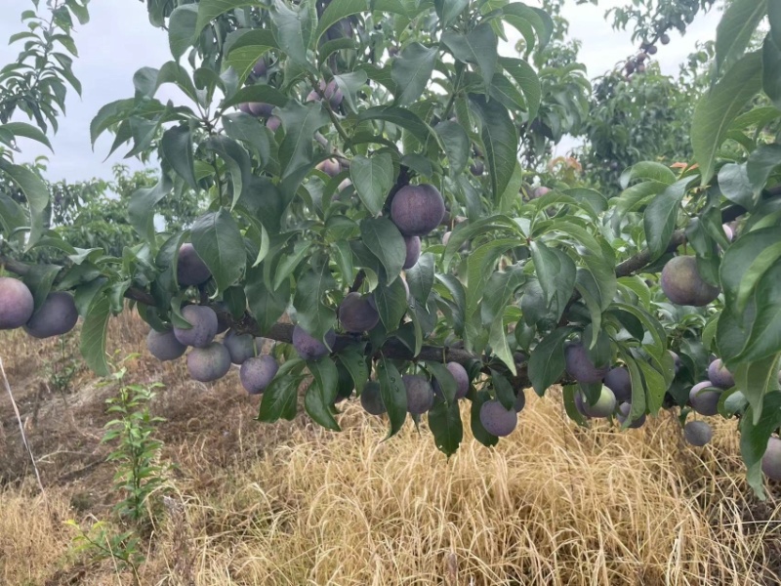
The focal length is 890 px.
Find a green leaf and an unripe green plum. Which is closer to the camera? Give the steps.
Green leaf: at (722, 110), depth ≈ 59.6 cm
Unripe green plum: at (686, 282), depth ≈ 72.9 cm
Depths: 59.6 < 72.9
Closer to the camera: green leaf
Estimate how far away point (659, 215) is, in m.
0.68
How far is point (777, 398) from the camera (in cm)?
69.2
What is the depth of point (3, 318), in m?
0.76
